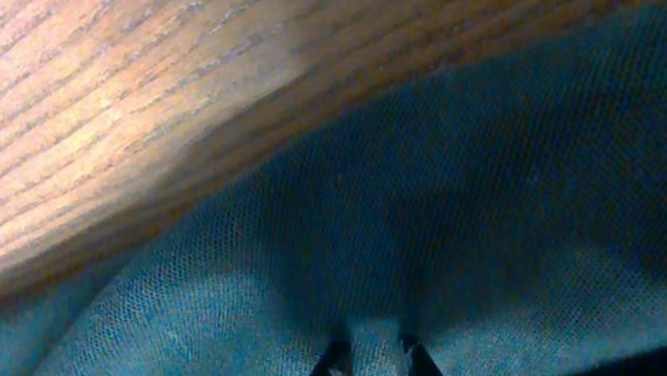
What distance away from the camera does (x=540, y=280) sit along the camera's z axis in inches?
3.62

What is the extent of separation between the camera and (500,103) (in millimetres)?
84

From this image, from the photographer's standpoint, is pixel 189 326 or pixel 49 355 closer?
pixel 189 326

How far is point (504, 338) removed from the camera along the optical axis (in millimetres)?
98

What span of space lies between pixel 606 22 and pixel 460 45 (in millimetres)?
25

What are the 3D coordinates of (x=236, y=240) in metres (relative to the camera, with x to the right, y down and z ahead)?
(-0.021, 0.012, 0.103)

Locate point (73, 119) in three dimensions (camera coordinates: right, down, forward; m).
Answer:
(-0.062, -0.016, 0.116)

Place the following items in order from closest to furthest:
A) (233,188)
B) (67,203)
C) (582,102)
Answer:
(582,102)
(233,188)
(67,203)

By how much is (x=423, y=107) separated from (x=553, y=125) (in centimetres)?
2.4

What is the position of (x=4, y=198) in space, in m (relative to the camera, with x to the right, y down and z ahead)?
(-0.089, 0.003, 0.133)

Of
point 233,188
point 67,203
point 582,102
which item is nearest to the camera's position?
point 582,102

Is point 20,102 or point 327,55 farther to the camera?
point 20,102

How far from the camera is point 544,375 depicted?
3.93 inches

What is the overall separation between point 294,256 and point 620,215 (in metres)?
0.067

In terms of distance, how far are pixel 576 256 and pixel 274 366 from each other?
7.4 cm

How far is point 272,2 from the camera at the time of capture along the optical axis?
0.092 m

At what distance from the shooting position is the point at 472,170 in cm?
8.9

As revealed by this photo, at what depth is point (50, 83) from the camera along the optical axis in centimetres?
11.3

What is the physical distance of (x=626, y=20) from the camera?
0.248 feet

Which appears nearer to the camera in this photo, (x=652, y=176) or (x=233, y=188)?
(x=652, y=176)

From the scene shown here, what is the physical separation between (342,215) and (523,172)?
38 millimetres

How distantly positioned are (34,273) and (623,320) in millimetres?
158

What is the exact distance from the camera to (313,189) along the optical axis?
3.88 inches
